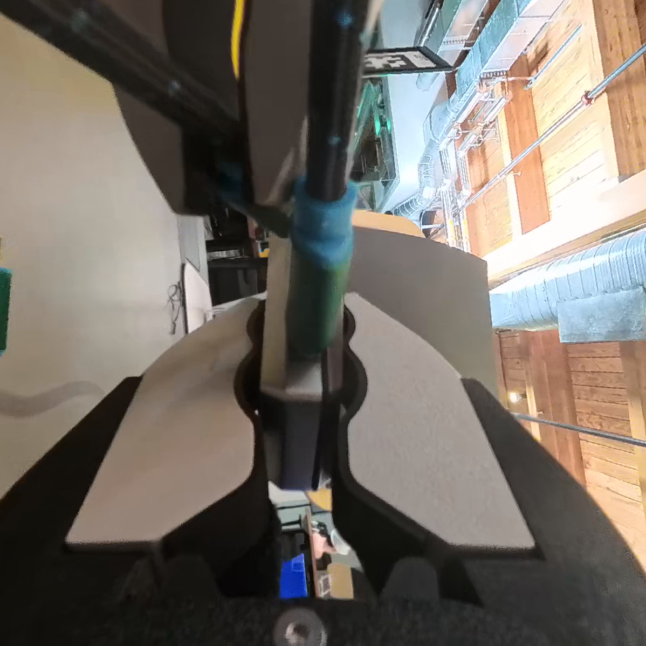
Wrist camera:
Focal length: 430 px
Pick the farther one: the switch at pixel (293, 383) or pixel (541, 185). Pixel (541, 185)
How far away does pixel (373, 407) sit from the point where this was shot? 0.09 m
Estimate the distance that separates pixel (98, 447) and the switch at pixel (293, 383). 0.04 m
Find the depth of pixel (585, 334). 2.68 m
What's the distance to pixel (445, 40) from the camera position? 4.74 m
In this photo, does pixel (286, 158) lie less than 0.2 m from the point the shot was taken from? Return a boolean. True
